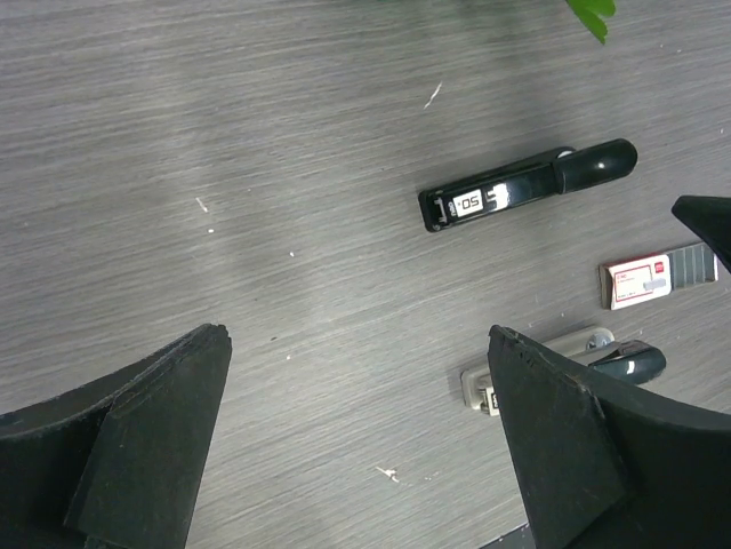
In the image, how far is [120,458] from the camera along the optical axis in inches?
3.23

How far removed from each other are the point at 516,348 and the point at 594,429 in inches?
1.64

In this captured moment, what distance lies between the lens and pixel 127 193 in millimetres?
279

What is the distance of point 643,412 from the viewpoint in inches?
2.91

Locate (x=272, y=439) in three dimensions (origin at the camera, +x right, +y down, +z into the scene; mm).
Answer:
(-67, 116, 320)

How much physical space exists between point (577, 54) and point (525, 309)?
0.718ft

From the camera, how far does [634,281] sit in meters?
0.397

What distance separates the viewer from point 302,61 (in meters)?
0.306

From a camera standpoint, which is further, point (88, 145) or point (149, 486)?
point (88, 145)

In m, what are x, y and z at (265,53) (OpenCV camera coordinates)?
(-0.068, -0.150, 0.298)

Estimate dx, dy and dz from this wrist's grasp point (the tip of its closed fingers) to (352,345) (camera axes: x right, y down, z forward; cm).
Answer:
(-0.7, 3.3, 18.3)

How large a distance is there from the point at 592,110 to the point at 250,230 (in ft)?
1.002

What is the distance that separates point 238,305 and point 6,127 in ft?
0.552

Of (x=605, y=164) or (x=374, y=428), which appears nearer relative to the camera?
(x=605, y=164)

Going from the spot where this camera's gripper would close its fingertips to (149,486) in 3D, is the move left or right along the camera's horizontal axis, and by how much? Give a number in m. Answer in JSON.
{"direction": "left", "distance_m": 0.042}

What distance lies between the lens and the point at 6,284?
0.263 m

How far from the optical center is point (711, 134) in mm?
429

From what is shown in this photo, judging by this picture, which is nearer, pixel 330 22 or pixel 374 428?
pixel 330 22

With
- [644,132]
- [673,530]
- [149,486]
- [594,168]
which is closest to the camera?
[673,530]

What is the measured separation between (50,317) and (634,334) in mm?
469

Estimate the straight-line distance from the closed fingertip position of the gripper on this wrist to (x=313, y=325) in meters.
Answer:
0.177

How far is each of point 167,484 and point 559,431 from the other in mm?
88

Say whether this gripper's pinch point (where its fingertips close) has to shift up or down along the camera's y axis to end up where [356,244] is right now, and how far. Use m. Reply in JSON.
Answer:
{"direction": "up", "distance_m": 0.042}

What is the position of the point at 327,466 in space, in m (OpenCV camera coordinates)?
(-0.029, 0.141, 0.334)

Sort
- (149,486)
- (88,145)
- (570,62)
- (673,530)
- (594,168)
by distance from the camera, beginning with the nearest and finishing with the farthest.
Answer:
(673,530) → (149,486) → (88,145) → (594,168) → (570,62)

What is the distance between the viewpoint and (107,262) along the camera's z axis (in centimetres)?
27.9

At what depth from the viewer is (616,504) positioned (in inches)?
2.97
